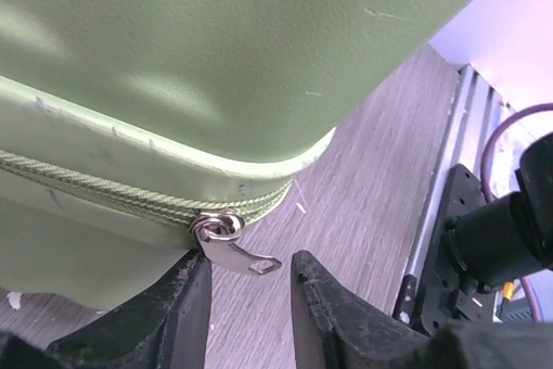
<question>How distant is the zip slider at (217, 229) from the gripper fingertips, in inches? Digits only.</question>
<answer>1.1</answer>
